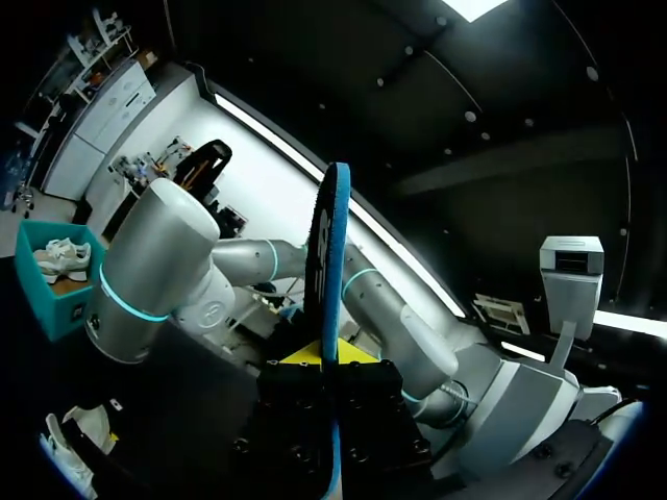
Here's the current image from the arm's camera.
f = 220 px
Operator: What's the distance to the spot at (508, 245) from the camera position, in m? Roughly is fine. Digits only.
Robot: 2.4
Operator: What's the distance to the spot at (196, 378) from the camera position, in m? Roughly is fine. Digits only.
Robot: 0.6
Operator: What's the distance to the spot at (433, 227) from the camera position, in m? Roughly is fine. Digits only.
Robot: 3.5
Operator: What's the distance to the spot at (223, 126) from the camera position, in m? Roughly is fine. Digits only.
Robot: 2.7
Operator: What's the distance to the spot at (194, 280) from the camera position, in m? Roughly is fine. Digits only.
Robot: 0.2
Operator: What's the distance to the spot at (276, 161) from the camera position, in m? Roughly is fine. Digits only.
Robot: 3.0
